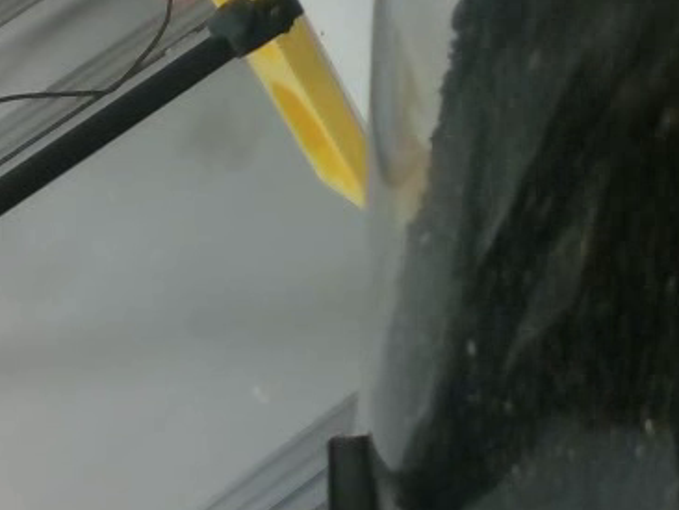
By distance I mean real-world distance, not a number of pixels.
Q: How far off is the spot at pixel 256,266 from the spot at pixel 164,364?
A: ~0.16m
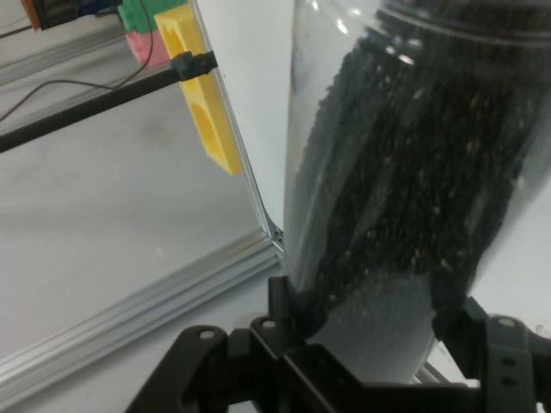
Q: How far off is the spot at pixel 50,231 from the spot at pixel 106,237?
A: ~0.16m
